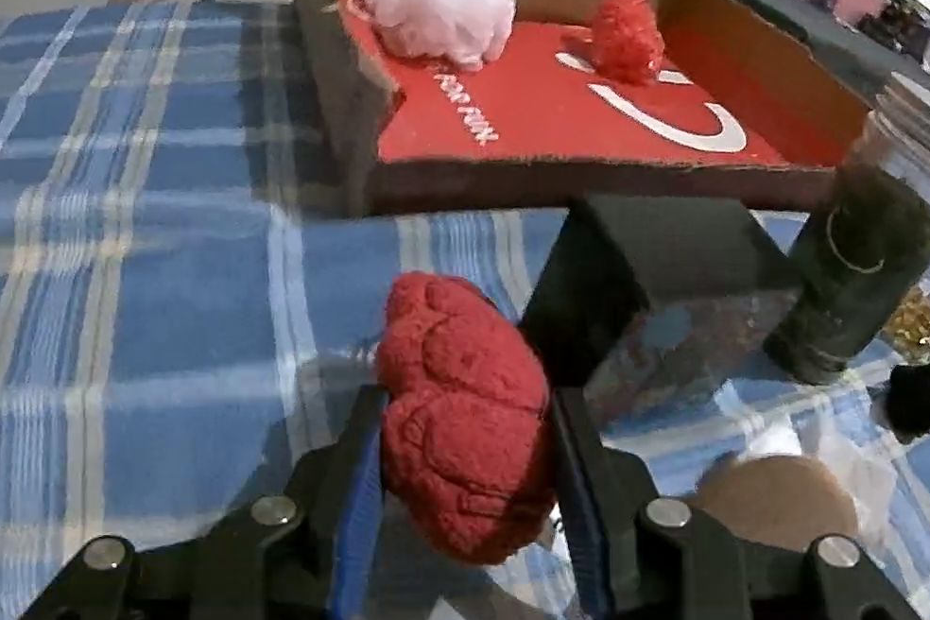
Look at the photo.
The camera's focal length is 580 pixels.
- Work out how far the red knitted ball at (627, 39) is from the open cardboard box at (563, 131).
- Approximately 13 centimetres
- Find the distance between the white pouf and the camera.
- Approximately 32 centimetres
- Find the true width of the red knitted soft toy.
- Approximately 3 centimetres
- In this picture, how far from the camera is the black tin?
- Approximately 13 centimetres
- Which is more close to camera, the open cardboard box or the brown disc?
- The brown disc
